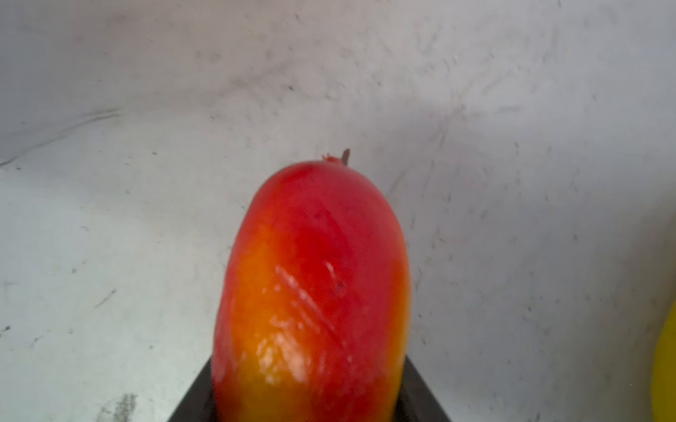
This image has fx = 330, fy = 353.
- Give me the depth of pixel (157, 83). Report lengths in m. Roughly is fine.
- 0.17 metres.
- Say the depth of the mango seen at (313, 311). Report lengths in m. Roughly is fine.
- 0.06 metres.
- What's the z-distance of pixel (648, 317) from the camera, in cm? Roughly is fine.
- 17 centimetres.
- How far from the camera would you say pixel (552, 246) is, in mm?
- 170 millimetres.
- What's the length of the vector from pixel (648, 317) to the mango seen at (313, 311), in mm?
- 176 millimetres.
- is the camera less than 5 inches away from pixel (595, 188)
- No.
